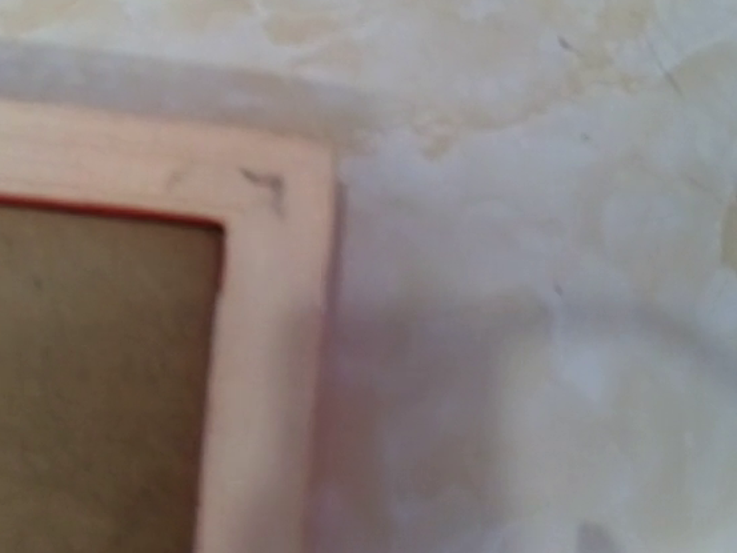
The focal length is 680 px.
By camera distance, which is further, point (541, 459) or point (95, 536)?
point (541, 459)

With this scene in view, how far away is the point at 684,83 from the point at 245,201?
4.19 inches

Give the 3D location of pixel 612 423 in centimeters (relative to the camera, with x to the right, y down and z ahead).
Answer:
(5.0, 3.0, 13.3)

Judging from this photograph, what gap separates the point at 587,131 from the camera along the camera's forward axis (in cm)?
13.7

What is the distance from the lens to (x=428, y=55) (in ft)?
0.429

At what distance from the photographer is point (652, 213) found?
0.457 feet

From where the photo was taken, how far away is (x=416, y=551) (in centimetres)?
12.1

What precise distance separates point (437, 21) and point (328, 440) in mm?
84

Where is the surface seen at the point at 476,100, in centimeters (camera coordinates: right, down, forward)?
(2.2, -3.5, 13.2)

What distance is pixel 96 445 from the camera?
0.100 metres

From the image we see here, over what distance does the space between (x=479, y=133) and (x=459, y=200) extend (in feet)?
0.047

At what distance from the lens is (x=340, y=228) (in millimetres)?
123

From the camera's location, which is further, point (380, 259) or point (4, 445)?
point (380, 259)

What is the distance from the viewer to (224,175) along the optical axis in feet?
0.333

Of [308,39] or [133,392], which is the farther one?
[308,39]

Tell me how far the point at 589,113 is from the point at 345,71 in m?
0.053

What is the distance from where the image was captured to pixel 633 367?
0.135 m

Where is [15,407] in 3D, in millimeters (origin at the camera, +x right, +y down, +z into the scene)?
(-55, 20, 97)

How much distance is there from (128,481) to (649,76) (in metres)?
0.133

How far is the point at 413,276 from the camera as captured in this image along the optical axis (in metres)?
0.126

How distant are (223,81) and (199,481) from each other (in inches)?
2.77
